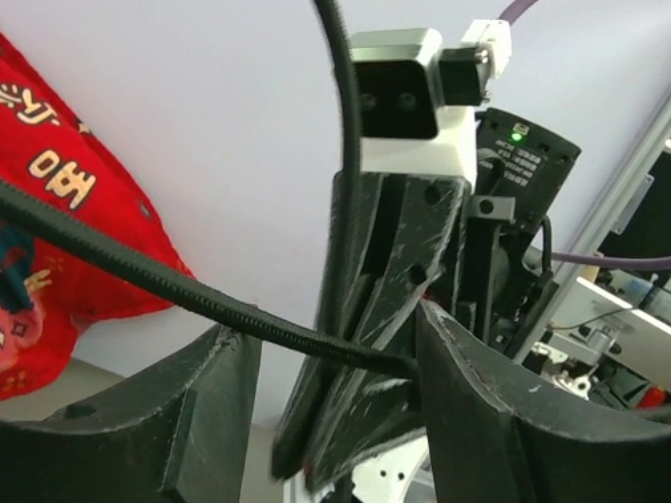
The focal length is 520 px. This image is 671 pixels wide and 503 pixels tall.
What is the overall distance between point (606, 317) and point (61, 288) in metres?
0.91

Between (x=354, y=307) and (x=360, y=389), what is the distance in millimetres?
31

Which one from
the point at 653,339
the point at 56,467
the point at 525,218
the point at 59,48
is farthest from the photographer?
the point at 653,339

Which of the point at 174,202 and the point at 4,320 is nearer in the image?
the point at 4,320

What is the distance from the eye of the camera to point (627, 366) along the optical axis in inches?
38.28

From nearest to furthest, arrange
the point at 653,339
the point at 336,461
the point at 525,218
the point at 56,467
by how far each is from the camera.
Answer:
the point at 56,467
the point at 336,461
the point at 525,218
the point at 653,339

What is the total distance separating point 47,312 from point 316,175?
0.42 metres

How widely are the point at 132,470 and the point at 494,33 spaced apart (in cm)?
20.7

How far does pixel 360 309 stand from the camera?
19.1 cm

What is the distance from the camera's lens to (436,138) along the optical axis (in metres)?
0.22

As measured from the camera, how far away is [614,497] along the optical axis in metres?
0.05

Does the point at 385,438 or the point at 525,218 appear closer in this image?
the point at 385,438

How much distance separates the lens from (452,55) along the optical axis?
0.671 ft

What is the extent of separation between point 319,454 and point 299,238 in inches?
25.63

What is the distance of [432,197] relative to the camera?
199 millimetres

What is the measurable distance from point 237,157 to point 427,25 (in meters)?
0.32

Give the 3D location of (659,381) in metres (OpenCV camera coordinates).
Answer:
(0.598, 0.240, 0.954)

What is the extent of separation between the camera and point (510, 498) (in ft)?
0.22

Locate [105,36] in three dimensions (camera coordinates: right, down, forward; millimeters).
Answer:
(-309, -290, 688)

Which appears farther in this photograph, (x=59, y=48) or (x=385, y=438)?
(x=59, y=48)

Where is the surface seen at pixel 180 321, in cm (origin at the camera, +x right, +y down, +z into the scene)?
(-24.4, 11.0, 81.1)

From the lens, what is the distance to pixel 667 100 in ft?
2.44

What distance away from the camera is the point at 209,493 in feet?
0.31
